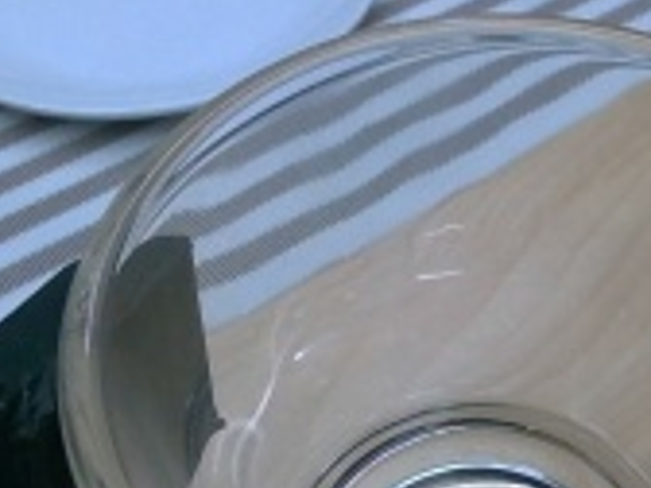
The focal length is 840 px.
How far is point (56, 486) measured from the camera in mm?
77

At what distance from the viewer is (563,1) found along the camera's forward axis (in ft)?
1.29

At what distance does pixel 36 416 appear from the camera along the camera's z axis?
76 millimetres

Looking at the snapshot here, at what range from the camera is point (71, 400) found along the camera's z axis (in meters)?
0.08

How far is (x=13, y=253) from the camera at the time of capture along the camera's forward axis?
1.021ft

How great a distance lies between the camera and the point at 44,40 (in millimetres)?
380
